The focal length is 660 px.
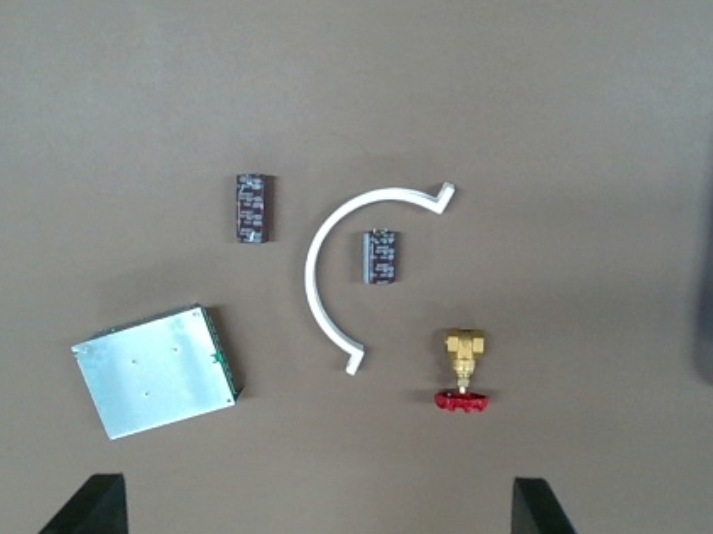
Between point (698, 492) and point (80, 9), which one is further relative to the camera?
point (698, 492)

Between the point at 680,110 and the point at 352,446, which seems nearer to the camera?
the point at 680,110

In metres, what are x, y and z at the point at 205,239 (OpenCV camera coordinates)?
(-0.144, -0.027, 0.625)

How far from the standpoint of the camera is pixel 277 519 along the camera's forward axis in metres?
0.676

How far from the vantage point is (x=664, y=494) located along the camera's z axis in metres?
0.658

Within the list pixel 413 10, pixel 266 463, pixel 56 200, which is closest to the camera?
pixel 413 10

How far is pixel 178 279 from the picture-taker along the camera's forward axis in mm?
633

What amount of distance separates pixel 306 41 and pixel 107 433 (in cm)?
43.3

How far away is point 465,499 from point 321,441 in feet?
0.519

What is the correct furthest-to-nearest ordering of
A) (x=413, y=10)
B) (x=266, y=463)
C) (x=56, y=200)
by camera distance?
(x=266, y=463) > (x=56, y=200) > (x=413, y=10)

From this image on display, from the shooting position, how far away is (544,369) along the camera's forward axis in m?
0.637

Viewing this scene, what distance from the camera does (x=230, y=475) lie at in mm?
669

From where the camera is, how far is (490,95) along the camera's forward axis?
23.30 inches

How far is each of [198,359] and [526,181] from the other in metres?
0.345

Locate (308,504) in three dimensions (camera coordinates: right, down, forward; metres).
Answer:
(-0.049, 0.244, 0.672)

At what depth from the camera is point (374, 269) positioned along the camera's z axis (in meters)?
0.596

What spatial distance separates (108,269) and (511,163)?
0.395 meters

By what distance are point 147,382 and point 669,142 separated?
531 millimetres

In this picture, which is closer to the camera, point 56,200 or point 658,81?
point 658,81

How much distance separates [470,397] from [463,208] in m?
0.177

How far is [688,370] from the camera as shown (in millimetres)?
633

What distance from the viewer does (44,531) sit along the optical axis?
0.123 meters

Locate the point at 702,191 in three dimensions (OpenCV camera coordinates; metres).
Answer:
(0.320, -0.070, 0.601)
